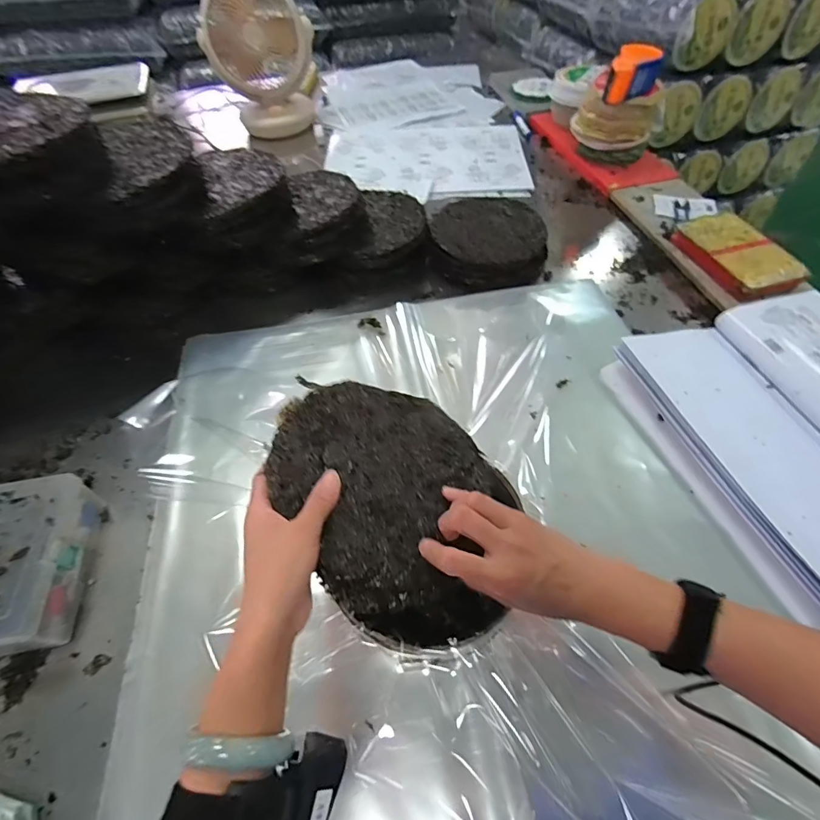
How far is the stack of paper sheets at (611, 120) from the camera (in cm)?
92.7
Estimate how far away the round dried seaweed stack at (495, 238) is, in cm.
81.2
